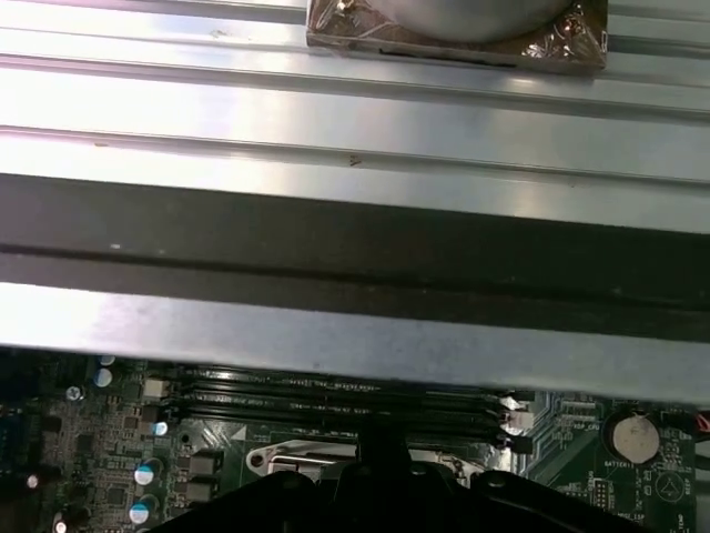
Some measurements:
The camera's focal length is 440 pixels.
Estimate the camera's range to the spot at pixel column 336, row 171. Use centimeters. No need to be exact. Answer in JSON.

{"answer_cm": 23}

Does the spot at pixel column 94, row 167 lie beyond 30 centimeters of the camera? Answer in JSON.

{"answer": false}

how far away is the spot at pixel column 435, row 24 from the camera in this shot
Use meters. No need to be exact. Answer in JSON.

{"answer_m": 0.22}

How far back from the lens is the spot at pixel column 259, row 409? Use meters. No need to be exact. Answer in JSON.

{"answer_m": 0.19}

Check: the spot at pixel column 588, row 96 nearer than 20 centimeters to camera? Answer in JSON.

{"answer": false}

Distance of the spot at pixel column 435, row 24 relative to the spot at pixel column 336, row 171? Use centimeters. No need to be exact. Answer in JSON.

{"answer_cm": 9}

